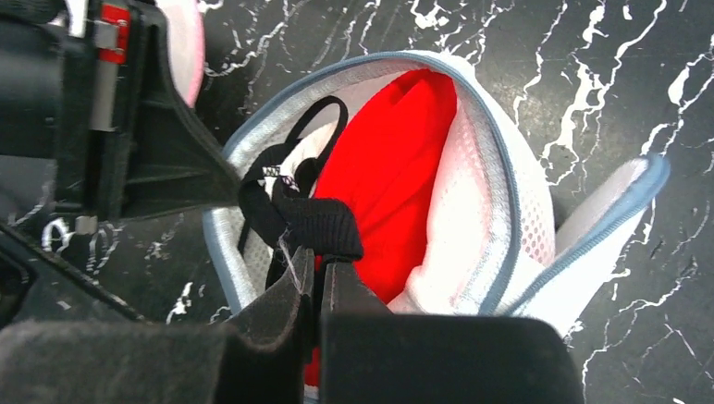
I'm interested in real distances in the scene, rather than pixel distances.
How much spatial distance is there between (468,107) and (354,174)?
54 millimetres

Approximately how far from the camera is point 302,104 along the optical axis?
0.719ft

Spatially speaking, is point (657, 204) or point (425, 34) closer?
point (657, 204)

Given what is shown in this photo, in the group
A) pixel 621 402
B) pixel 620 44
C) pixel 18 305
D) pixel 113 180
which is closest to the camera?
pixel 113 180

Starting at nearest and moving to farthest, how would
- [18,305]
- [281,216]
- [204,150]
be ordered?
[281,216], [204,150], [18,305]

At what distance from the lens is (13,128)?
14.7cm

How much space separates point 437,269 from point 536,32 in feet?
0.76

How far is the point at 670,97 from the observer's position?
281 millimetres

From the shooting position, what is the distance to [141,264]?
321 mm

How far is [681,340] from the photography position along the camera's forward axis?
0.848 ft

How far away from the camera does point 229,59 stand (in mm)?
336

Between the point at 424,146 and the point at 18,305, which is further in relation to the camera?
the point at 18,305

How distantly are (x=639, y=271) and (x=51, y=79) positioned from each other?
1.112 ft

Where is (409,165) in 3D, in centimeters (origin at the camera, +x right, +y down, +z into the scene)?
(2.1, -1.5, 16.6)

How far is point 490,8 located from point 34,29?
28.9 cm

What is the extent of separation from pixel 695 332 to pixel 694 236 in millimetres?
62

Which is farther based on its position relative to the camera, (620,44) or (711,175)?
(620,44)

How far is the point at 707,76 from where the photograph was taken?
0.919 feet

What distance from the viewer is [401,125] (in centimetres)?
16.6

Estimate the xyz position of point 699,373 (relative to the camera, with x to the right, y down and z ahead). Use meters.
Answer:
(0.215, 0.108, 0.255)

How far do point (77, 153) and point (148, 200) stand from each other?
54mm

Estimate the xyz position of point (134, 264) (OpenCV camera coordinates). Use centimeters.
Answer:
(-18.3, 5.2, 32.2)

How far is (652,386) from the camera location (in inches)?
10.12
